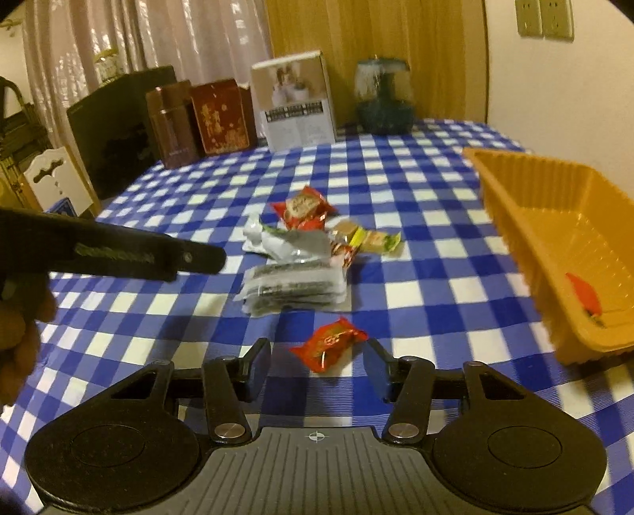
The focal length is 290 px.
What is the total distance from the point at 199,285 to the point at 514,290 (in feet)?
0.924

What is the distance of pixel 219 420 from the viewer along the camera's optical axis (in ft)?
0.197

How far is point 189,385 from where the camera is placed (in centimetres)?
8.0

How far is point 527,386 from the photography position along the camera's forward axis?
0.469 feet

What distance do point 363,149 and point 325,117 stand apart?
0.322ft

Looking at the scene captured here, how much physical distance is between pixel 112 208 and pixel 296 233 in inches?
17.45

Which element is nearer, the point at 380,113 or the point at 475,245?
the point at 475,245

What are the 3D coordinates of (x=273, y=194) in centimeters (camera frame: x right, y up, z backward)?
(-5.7, 10.9, -39.6)

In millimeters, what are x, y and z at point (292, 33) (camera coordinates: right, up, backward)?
(-49, 519, -483)

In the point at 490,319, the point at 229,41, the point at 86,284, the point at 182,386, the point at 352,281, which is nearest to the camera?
the point at 182,386

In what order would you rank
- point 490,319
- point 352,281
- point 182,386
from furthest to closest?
point 352,281, point 490,319, point 182,386

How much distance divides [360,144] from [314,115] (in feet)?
0.335

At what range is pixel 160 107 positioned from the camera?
0.496m

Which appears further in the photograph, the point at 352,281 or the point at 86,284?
the point at 86,284

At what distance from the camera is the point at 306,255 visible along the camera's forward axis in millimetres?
256

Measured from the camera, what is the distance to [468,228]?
27.5cm

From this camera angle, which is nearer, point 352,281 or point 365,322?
point 365,322

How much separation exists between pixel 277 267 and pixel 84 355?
0.207 m

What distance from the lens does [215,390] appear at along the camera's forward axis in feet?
0.238

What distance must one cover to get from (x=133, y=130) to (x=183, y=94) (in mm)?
333

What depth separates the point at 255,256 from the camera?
0.968 ft

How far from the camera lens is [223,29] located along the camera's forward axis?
104.4 cm

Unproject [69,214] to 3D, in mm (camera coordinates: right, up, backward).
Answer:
(-783, 189, -694)
